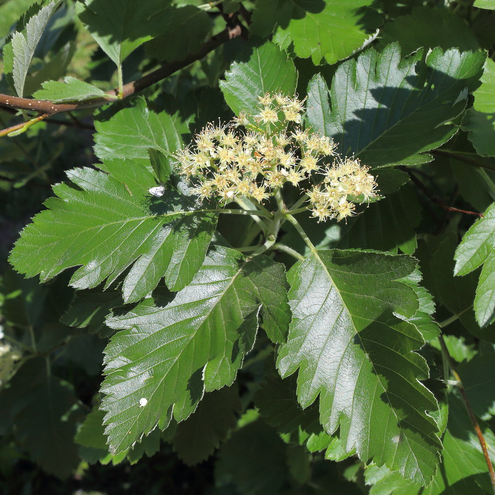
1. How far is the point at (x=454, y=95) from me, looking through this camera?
approximately 27 cm
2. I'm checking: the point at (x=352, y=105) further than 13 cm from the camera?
yes
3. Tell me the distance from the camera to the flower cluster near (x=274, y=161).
approximately 26 cm
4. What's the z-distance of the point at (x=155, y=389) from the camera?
approximately 26 cm
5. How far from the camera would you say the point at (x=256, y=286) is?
approximately 26 cm
